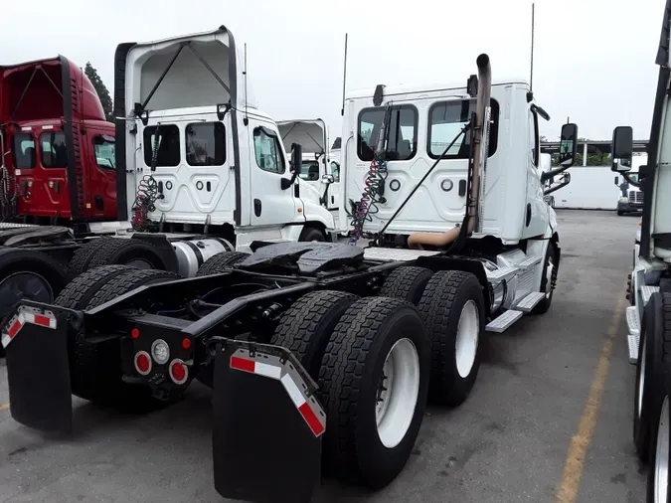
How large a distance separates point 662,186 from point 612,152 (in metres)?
0.92

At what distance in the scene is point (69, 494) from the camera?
307 centimetres

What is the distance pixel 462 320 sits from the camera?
456 cm

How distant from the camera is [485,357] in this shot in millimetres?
5746

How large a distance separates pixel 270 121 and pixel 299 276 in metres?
5.03

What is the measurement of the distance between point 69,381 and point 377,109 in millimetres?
4432

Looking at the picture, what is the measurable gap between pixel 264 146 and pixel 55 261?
3.49 metres

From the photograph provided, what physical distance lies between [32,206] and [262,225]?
3762 millimetres

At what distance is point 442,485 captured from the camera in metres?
3.21

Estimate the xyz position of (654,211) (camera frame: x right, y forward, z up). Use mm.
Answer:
(2501, 4277, 316)

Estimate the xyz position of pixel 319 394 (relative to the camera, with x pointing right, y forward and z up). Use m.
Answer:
(-0.08, 2.86, -0.75)

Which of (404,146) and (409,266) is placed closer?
(409,266)

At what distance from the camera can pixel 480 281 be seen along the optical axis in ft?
16.7

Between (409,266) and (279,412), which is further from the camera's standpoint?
(409,266)

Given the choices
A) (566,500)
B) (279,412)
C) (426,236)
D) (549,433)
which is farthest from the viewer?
(426,236)

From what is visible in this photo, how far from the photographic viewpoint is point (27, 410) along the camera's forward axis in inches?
130

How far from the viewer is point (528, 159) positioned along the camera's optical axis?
596cm

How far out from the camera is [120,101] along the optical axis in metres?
8.09

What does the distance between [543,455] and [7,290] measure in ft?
17.0

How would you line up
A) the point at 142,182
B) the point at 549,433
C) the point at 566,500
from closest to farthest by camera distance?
the point at 566,500, the point at 549,433, the point at 142,182

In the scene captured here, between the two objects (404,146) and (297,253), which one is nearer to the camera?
(297,253)

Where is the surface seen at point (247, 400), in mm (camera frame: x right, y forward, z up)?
(-412, 2539, -691)

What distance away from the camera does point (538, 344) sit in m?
6.24
